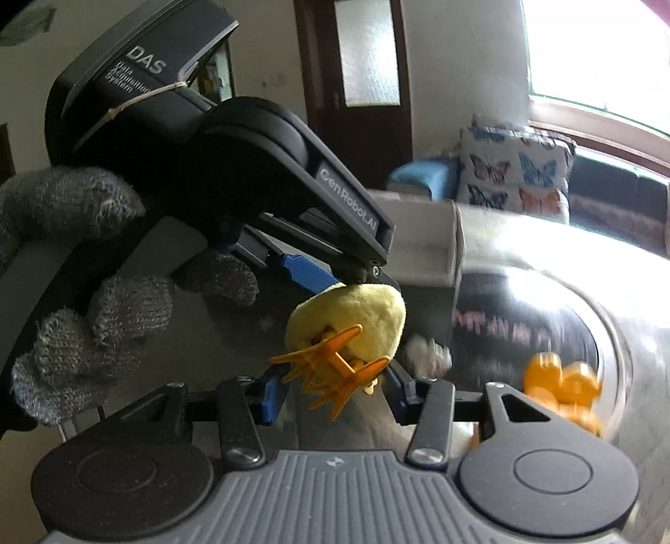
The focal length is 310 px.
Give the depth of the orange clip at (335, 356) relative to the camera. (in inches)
~4.4 inches
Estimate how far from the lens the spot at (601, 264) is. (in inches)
~13.6 inches
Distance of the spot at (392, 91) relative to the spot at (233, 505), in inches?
~100.2 inches
